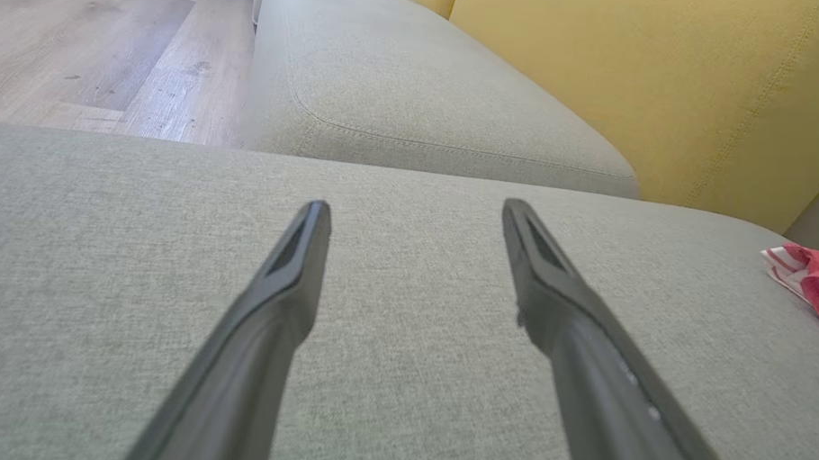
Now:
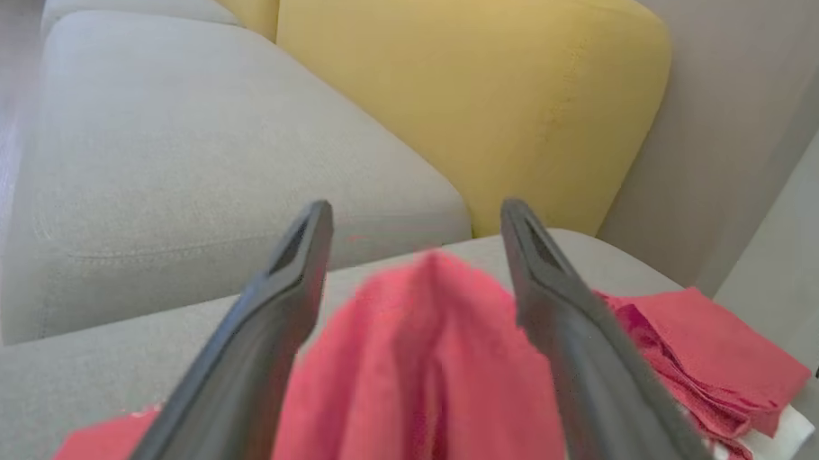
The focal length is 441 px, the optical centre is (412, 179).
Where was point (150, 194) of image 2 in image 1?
[382, 93]
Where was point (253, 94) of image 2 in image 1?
[447, 48]
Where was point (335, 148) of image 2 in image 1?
[523, 100]
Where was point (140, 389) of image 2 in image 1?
[419, 192]
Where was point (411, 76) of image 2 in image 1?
[595, 57]
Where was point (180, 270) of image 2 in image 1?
[400, 155]
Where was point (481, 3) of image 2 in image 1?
out of view
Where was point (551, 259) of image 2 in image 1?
on the gripper
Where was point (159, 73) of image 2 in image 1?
[370, 18]
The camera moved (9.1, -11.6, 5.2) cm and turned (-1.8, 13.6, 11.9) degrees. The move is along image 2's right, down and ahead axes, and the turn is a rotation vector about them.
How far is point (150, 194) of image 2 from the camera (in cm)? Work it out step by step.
Match in image 1: (382, 93)
Lens distortion: small
Without the rotation = (382, 93) rotated by (1.8, -13.6, -11.9) degrees = (253, 94)
Disparity in x = 253 - 150 = 103 px
Pixels from centre = 253 - 412 = -159 px
Depth = (focal length · move right - pixels from centre · move ahead) / disparity = (441 · 9.1 - (-159) · 5.2) / 103 = (4013.1 - (-826.8)) / 103 = 4839.9 / 103 = 47.0 cm
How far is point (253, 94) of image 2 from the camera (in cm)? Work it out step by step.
Match in image 1: (447, 48)
Lens distortion: small
Without the rotation = (447, 48) rotated by (1.8, -13.6, -11.9) degrees = (312, 37)
Disparity in x = 312 - 253 = 59 px
Pixels from centre = 312 - 412 = -100 px
Depth = (focal length · move right - pixels from centre · move ahead) / disparity = (441 · 9.1 - (-100) · 5.2) / 59 = (4013.1 - (-520)) / 59 = 4533.1 / 59 = 76.8 cm
